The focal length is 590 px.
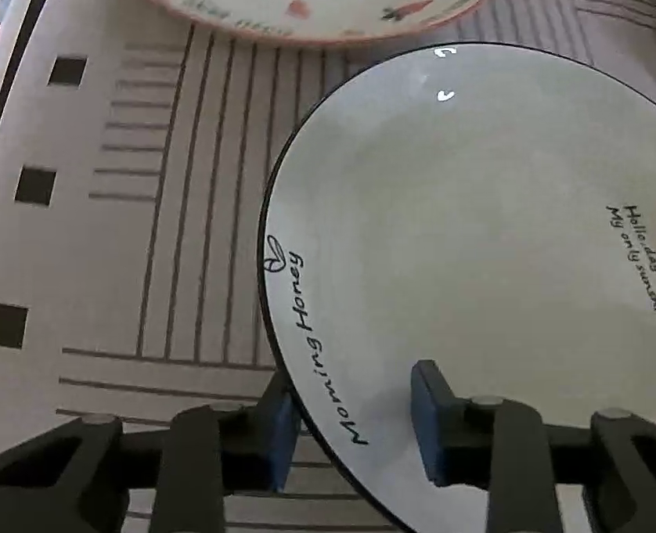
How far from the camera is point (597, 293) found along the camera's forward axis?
0.626ft

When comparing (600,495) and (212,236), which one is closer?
(600,495)

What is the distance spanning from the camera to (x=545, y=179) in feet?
0.66

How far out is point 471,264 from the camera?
18.8cm

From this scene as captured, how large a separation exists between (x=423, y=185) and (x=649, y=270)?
92mm

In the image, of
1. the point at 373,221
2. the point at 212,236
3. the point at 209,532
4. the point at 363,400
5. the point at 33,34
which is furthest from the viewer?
the point at 33,34

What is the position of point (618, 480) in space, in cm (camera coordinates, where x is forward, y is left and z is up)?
(7.4, -4.2, -3.2)

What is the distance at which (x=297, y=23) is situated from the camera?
9.93 inches

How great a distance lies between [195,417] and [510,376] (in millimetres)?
113

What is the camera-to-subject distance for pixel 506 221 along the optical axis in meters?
0.20

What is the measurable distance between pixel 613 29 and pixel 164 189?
0.835ft

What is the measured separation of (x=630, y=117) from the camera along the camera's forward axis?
0.20 m

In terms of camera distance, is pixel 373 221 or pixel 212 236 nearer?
pixel 373 221

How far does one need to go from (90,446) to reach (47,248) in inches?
5.60

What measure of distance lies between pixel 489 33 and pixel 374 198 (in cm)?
14.1

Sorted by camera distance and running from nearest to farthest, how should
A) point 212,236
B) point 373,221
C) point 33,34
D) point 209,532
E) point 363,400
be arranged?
point 209,532, point 363,400, point 373,221, point 212,236, point 33,34

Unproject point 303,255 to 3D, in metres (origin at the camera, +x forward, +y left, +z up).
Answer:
(0.163, 0.007, 0.003)

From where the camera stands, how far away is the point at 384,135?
188mm

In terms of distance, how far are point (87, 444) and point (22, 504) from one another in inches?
0.74

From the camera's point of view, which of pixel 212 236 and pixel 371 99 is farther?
pixel 212 236

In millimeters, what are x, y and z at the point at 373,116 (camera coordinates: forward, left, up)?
(187, -15, 49)

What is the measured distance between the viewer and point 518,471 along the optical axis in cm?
7.7

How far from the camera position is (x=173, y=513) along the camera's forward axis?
0.07 metres
